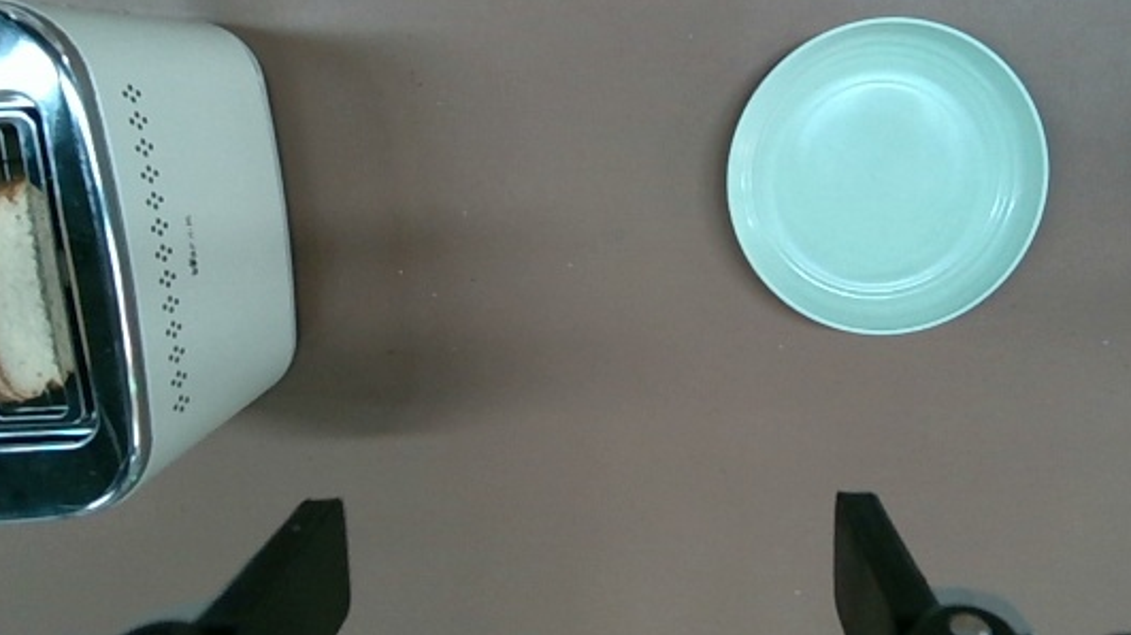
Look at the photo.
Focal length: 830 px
(1) Given that the pale mint-green plate at pixel (889, 152) won't move, must the toaster go left or right to reach it?
a: right
b: left
Solution: a
(2) To put the pale mint-green plate at pixel (889, 152) where the slice is, should it go right or left in the photo?
a: right
b: left
Solution: b
(3) Does the width of the pale mint-green plate at pixel (889, 152) fall short of 30cm?
a: Yes
b: No
Solution: a
